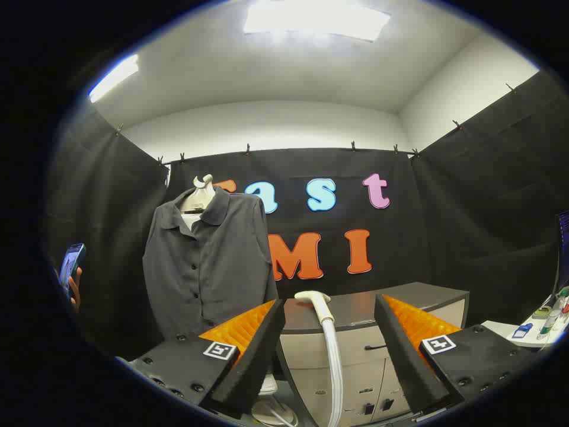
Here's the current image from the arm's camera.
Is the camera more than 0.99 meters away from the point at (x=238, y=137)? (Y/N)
Y.
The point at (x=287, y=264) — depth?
1.161 meters.
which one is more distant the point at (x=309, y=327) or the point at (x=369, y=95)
The point at (x=369, y=95).
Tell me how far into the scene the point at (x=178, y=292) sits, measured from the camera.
0.490 meters.
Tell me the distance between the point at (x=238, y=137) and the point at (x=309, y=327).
2.233 meters.
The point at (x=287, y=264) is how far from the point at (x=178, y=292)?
0.764 meters.
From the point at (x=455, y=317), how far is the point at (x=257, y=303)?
0.562 meters.
